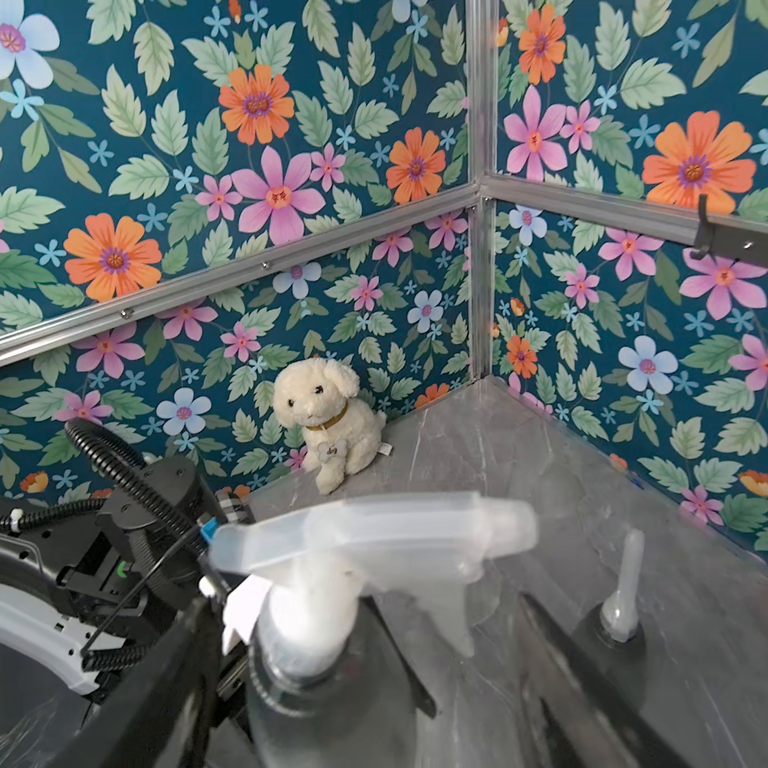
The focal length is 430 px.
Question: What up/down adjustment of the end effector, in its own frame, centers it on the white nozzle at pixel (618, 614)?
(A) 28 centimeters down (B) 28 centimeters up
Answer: (A) 28 centimeters down

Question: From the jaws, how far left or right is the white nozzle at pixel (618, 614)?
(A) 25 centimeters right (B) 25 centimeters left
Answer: (A) 25 centimeters right

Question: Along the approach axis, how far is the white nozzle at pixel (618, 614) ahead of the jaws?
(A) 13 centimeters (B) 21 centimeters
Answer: (B) 21 centimeters

